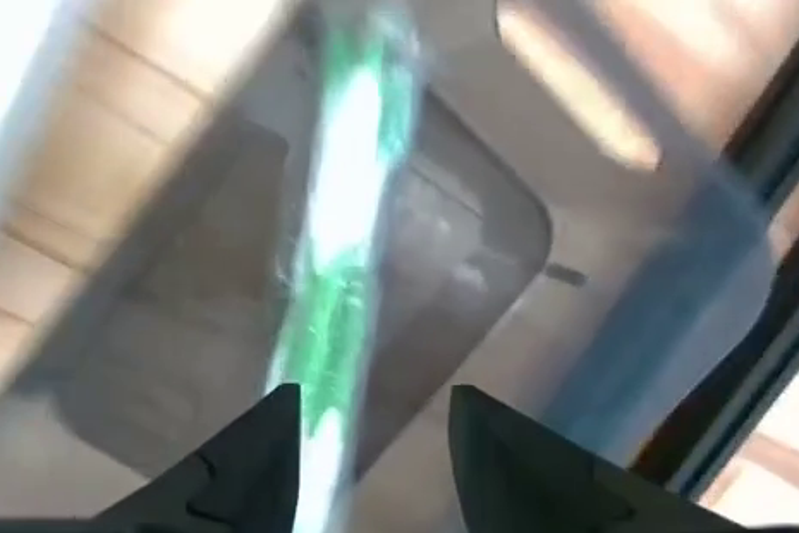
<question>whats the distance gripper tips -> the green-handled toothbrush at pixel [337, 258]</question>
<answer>91 mm</answer>
